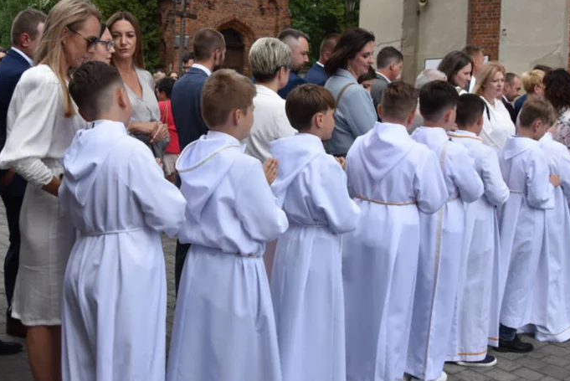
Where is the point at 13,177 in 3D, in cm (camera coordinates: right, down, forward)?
(-168, -8, 422)

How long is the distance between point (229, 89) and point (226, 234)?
2.38ft

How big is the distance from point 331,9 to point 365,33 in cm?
3520

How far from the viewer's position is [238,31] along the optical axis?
33738 millimetres

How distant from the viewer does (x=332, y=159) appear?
3.81 metres

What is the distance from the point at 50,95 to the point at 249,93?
1036 millimetres

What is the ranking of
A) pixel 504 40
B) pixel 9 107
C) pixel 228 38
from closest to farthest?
pixel 9 107, pixel 504 40, pixel 228 38

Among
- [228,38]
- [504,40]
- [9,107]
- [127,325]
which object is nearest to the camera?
[127,325]

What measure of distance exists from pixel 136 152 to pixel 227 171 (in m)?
0.49

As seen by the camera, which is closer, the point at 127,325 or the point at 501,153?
the point at 127,325

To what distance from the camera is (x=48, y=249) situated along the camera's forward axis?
3500 millimetres

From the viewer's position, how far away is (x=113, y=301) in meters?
3.05

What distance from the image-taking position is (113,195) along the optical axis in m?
3.03

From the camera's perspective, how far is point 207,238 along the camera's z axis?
134 inches

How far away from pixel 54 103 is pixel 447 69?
365cm

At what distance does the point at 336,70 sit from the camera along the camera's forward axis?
5.36 metres

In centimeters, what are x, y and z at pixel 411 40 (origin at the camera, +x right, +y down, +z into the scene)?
(261, -310, 1404)

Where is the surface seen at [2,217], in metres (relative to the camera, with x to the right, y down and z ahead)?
(-4.09, 0.38, 9.85)

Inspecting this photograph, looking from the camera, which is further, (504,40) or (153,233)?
(504,40)

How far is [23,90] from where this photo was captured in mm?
3526

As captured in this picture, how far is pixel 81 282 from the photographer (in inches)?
122

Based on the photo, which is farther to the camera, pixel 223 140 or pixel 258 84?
pixel 258 84

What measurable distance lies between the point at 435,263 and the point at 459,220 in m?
0.35
